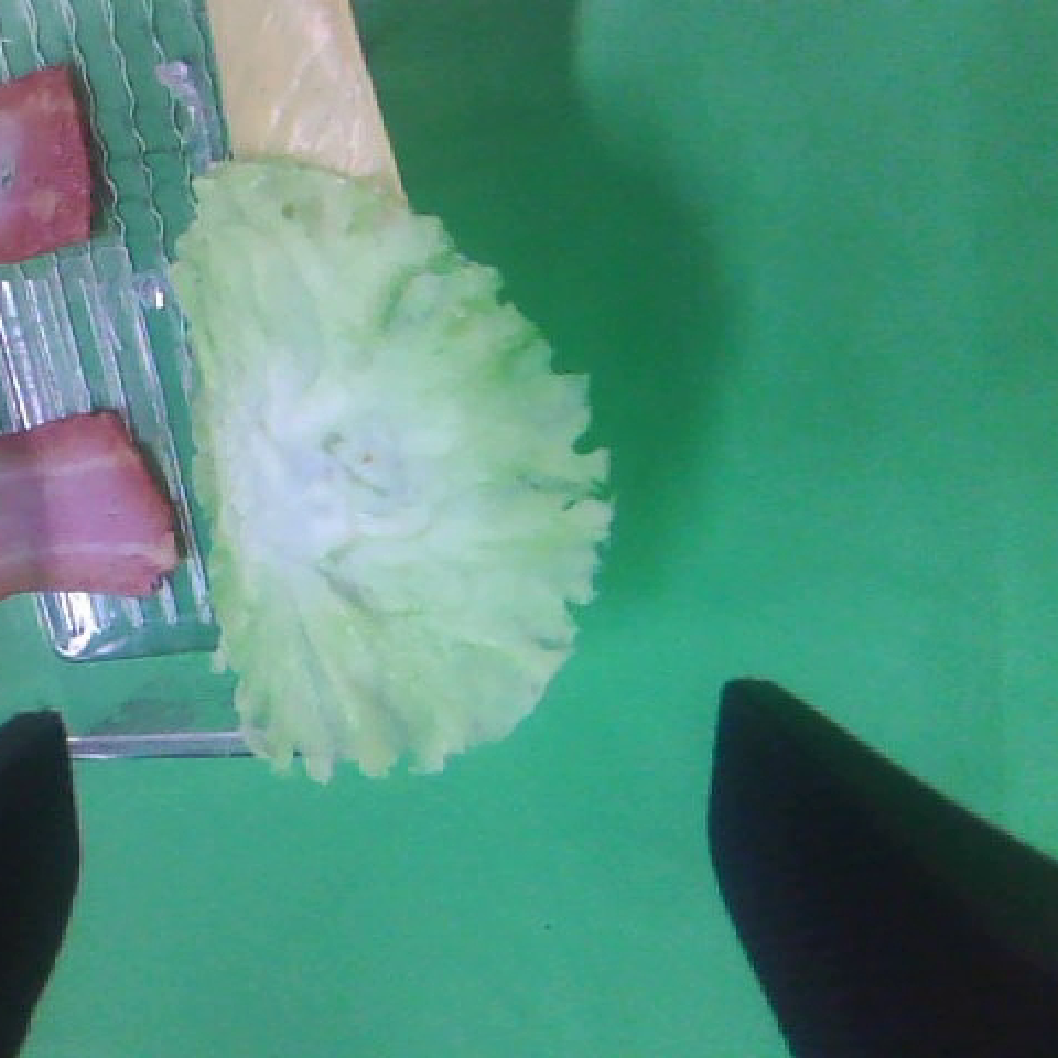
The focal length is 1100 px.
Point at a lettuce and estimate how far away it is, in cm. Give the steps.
Position in the image: (373, 474)
Edges: (368, 180), (436, 771)
Span in pixels = sqrt((436 - 368)^2 + (771 - 180)^2) = 595 px
Real span ≈ 10.9 cm
Depth = focal length * real span / span in pixels = 1100 * 10.9 / 595 = 20.2 cm
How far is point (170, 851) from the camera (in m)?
0.313
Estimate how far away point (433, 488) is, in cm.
19.9
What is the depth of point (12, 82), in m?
0.272
